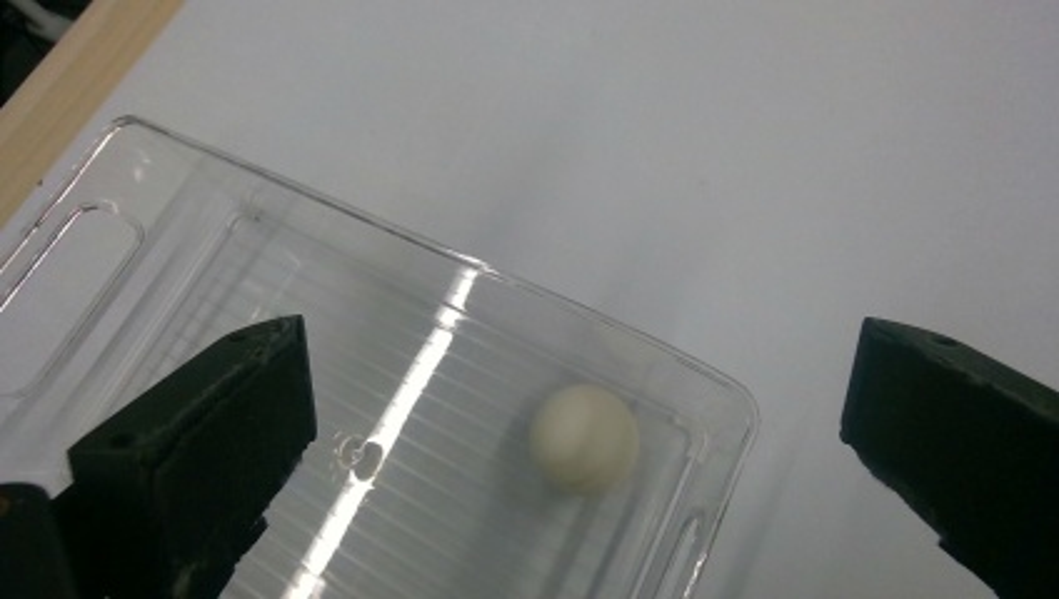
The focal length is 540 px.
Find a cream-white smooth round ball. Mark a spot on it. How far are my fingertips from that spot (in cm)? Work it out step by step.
Where the fingertips would meet: pixel (575, 335), depth ≈ 11.4 cm
Cream-white smooth round ball: pixel (583, 430), depth ≈ 20.2 cm
Forward = object depth - fingertip depth = 20.2 - 11.4 = 8.8 cm
Right of the fingertips ≈ 1.0 cm
Down from the fingertips ≈ 4.1 cm
Distance = √(forward² + right² + down²) = √(8.8² + 1.0² + 4.1²) = 9.8 cm
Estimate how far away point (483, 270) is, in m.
0.26
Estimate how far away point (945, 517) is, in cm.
7.3
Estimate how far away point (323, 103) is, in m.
0.30
